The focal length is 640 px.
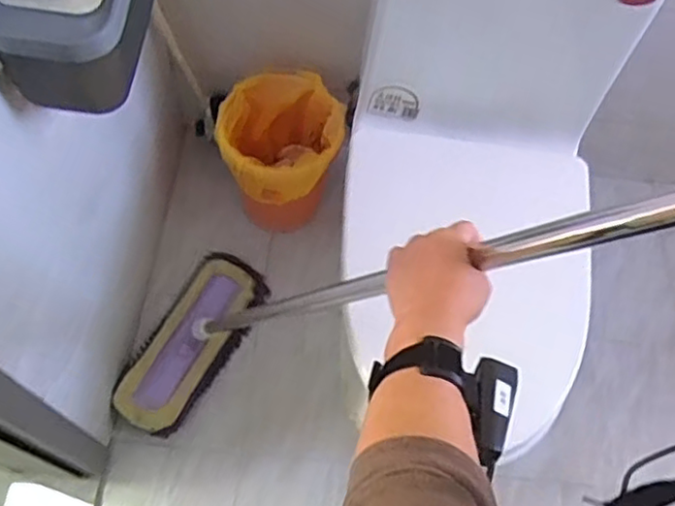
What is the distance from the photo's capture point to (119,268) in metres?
1.144

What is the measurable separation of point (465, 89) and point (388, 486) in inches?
30.06

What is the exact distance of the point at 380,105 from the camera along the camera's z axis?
3.277ft

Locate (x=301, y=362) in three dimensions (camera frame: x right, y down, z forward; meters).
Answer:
(-0.068, 0.204, 1.206)

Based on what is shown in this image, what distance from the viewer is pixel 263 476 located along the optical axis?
114.2cm

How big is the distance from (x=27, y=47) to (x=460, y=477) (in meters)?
0.526

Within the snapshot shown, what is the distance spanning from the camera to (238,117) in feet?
3.813

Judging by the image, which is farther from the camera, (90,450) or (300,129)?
(300,129)

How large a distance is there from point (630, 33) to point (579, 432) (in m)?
0.744

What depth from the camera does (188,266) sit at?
130.4cm

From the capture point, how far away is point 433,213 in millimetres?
1014

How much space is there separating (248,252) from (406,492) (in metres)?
1.076

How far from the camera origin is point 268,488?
3.726 feet

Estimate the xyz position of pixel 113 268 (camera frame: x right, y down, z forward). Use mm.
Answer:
(-392, 28, 1129)

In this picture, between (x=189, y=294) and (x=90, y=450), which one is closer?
(x=90, y=450)

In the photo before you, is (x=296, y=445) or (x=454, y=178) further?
(x=296, y=445)

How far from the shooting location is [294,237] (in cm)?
140.6

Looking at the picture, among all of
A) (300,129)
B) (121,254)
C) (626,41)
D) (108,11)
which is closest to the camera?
(108,11)

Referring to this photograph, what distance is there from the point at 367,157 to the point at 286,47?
0.390 meters

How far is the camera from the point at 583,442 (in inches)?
48.18

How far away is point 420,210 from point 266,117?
410 millimetres

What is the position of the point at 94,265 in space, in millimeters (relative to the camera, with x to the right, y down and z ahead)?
(-406, 20, 1077)

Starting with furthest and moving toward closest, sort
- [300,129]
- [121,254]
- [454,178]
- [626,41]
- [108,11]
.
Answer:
1. [300,129]
2. [121,254]
3. [454,178]
4. [626,41]
5. [108,11]
